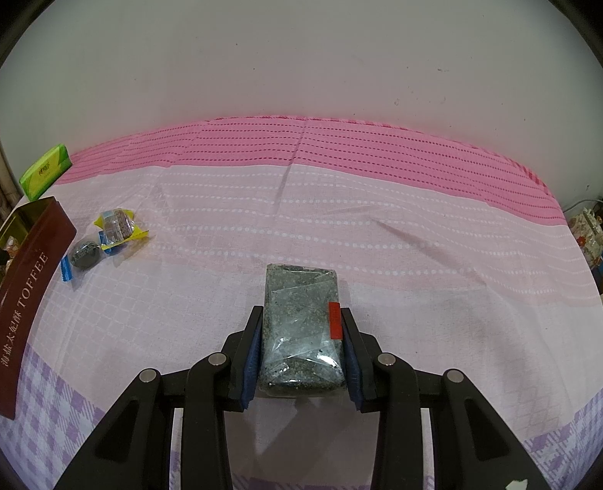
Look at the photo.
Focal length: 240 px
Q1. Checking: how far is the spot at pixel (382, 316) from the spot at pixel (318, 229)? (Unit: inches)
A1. 3.0

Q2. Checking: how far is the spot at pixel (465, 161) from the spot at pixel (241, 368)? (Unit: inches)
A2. 14.1

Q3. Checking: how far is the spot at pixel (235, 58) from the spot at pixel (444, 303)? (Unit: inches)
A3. 15.3

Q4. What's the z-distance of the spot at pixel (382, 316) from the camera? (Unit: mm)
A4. 125

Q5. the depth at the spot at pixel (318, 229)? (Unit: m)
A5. 0.171

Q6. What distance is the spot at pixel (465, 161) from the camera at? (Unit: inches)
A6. 10.4

